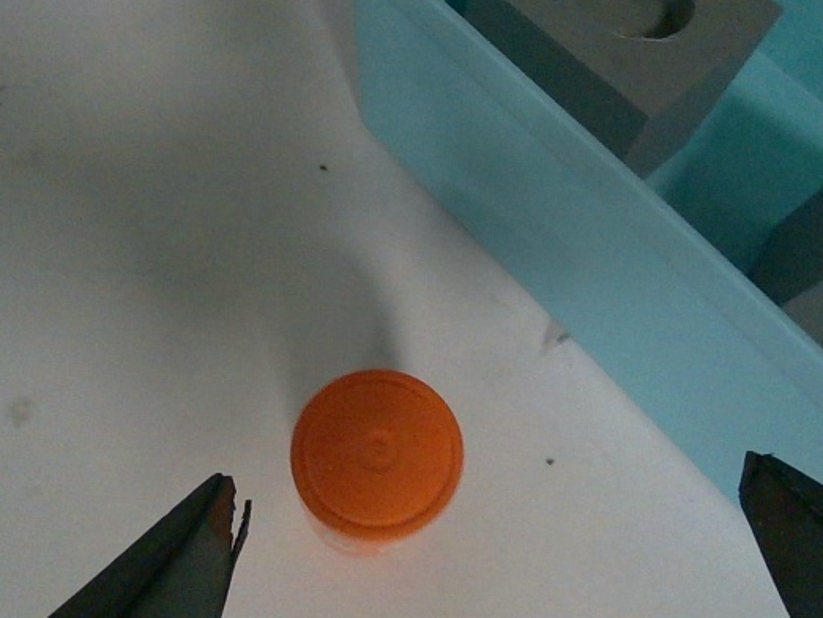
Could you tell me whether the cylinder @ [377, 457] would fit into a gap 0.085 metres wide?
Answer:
yes
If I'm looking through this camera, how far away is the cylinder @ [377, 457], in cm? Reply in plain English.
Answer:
The range from the camera to the cylinder @ [377, 457] is 16.3 centimetres.
